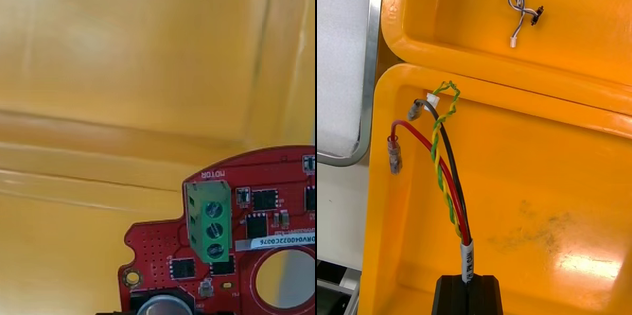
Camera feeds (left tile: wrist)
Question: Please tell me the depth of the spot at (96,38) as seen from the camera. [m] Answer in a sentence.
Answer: Measured from the camera, the spot at (96,38) is 0.270 m away.

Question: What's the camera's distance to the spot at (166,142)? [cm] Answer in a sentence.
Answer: The spot at (166,142) is at a depth of 26.7 cm.

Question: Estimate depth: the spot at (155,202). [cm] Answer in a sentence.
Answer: Measured from the camera, the spot at (155,202) is 22.7 cm away.

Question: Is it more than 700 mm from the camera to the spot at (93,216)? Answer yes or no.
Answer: No.

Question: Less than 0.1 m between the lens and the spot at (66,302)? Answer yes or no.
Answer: No.

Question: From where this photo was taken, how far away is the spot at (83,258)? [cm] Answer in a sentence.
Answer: The range from the camera to the spot at (83,258) is 30.5 cm.

